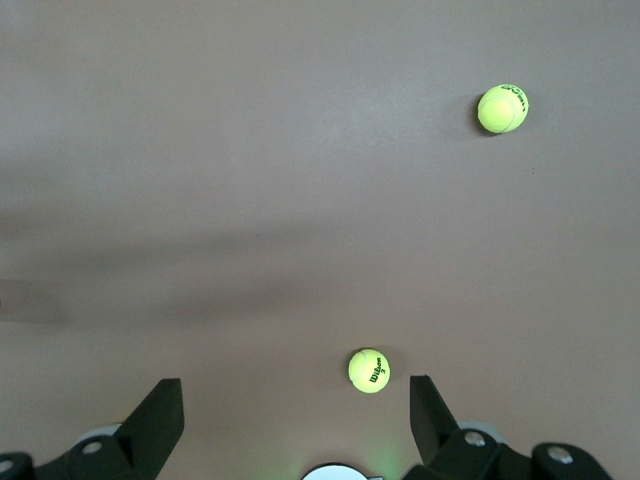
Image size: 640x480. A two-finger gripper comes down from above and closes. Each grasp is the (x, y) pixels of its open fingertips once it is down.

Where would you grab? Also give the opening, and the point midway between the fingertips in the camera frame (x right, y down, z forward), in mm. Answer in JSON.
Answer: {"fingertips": [[493, 80], [505, 139]], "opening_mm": 86, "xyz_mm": [258, -192, 561]}

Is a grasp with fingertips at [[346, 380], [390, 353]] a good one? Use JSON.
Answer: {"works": true}

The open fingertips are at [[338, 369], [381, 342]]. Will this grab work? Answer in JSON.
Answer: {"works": false, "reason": "slips"}

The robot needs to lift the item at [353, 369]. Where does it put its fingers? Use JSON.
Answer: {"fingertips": [[343, 372], [394, 363]]}

